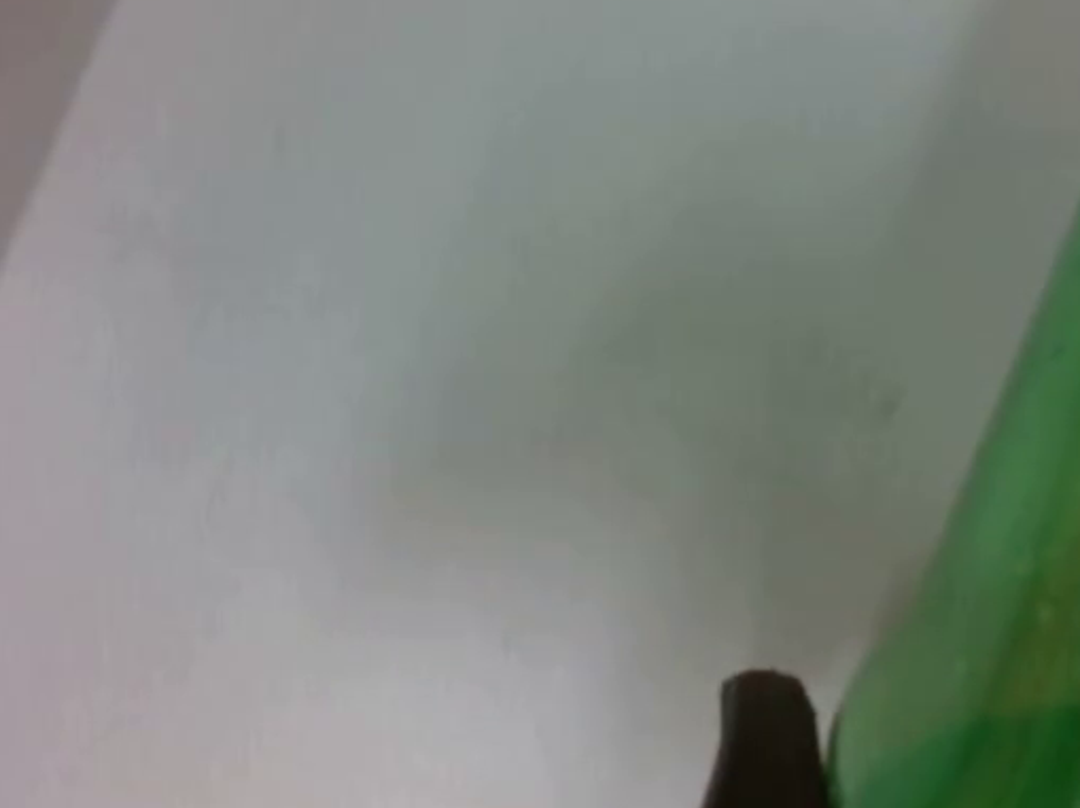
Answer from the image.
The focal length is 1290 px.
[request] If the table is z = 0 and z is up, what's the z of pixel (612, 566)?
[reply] ~0.0 inches
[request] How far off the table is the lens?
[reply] ~5.4 inches
